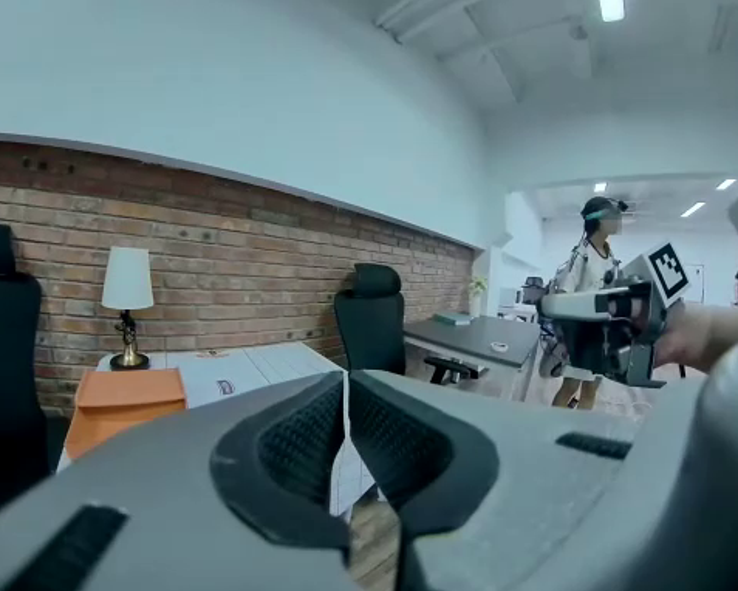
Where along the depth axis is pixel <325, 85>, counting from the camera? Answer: 0.820 metres.
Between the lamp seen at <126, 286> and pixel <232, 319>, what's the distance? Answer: 0.438 metres.
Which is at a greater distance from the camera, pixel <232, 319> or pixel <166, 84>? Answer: Pixel <232, 319>.
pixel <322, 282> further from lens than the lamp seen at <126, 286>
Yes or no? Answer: Yes.
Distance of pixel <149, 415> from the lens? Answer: 0.366 metres.
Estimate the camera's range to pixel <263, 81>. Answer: 0.626 metres.
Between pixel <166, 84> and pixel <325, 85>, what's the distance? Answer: 0.702 metres.
